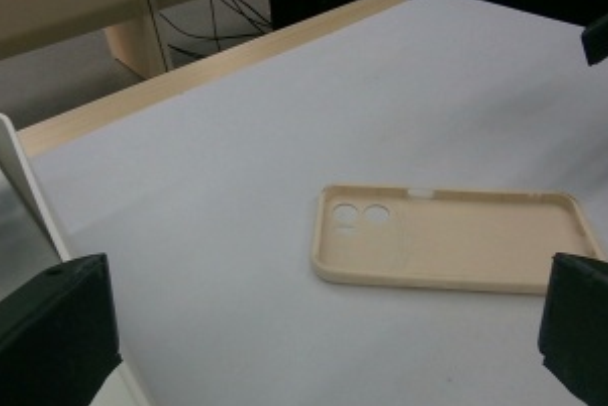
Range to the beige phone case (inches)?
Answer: 11.0
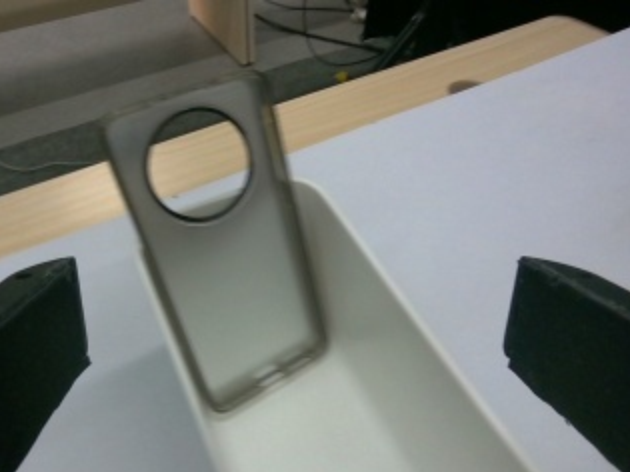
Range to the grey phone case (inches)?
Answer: 8.8
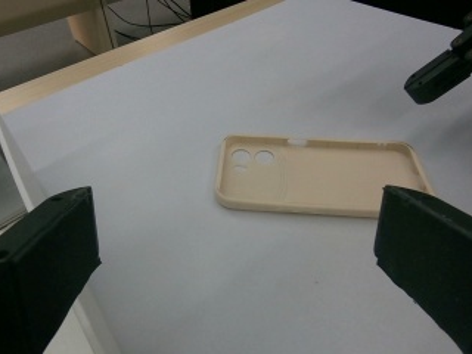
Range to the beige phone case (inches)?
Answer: 11.0
